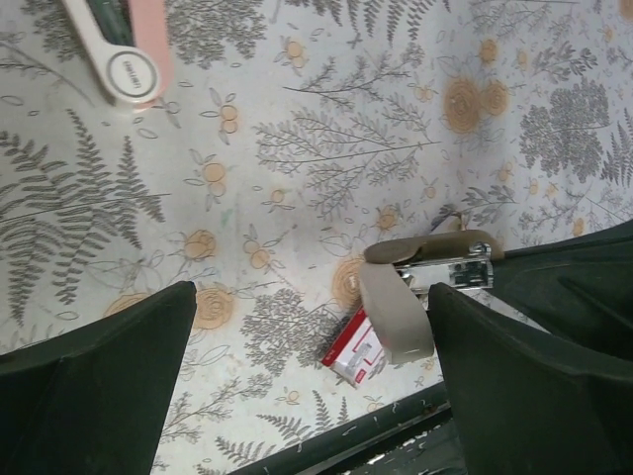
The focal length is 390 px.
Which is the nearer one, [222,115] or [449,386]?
[449,386]

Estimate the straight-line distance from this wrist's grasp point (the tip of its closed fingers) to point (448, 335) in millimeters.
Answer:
53

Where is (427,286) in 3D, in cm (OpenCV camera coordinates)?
(5.0, 2.0, 17.7)

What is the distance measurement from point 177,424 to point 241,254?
0.111 metres

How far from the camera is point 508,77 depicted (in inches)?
13.32

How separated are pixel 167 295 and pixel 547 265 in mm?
165

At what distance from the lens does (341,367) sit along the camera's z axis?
264mm

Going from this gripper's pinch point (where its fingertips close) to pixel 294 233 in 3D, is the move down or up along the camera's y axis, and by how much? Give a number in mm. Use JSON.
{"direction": "up", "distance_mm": 25}

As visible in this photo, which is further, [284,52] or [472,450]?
[284,52]

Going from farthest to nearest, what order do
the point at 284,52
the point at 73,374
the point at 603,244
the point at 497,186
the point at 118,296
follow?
1. the point at 497,186
2. the point at 284,52
3. the point at 118,296
4. the point at 603,244
5. the point at 73,374

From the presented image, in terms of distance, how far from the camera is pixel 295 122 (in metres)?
0.249

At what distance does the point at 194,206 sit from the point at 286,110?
8.5cm

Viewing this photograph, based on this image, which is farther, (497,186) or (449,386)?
(497,186)

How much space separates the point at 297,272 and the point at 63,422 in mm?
192

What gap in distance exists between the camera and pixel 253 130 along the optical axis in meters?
0.237

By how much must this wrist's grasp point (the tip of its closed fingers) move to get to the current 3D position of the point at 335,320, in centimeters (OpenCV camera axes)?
(1.6, 3.8, 13.1)

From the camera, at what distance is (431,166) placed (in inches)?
12.11

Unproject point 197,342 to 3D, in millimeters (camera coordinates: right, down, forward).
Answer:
(-74, 61, 235)

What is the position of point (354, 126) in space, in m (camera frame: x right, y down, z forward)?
(0.025, -0.082, 0.271)

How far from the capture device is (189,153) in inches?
8.72

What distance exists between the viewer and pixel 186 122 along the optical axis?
0.219m

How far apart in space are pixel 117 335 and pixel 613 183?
529 mm

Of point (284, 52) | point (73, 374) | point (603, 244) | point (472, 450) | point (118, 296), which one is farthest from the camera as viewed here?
point (284, 52)

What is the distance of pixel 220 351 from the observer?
0.796 ft

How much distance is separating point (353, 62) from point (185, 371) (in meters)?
0.231

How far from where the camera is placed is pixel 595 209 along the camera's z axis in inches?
16.80

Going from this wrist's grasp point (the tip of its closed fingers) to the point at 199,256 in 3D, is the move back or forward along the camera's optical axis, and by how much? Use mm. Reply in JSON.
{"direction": "forward", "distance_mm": 81}
